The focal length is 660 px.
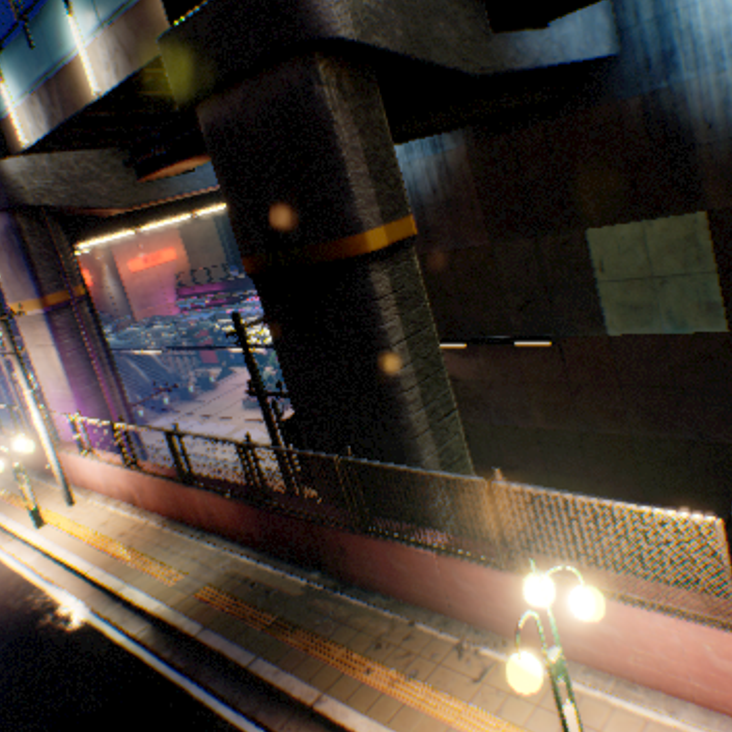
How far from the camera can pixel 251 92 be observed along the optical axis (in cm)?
1018

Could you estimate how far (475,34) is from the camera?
36.7 feet

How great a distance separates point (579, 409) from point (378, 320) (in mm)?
11426

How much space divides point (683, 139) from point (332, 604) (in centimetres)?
1274

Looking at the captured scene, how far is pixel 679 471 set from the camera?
1870 cm

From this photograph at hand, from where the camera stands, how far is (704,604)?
652 centimetres

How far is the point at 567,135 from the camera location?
16858 millimetres

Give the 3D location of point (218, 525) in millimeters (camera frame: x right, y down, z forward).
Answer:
(-2871, 3017, 13142)

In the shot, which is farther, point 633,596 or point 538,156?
point 538,156

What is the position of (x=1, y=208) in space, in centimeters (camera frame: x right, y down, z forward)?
(-1089, -475, 1904)

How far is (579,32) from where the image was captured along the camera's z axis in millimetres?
13842

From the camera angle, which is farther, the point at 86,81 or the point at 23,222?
the point at 23,222

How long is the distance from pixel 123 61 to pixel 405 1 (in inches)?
273

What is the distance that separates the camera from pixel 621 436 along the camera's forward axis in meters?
19.5

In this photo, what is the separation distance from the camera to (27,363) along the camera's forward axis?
169 ft

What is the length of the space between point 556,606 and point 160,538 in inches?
350

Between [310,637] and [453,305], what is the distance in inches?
541

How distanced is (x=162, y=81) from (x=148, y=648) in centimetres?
1242

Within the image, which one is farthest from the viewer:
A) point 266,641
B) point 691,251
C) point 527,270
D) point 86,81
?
point 527,270

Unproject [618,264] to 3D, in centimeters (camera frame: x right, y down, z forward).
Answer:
(659, -274, 1739)

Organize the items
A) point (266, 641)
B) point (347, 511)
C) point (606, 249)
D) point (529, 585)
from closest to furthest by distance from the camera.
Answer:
1. point (529, 585)
2. point (266, 641)
3. point (347, 511)
4. point (606, 249)

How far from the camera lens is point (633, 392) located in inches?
734

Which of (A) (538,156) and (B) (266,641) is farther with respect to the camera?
(A) (538,156)
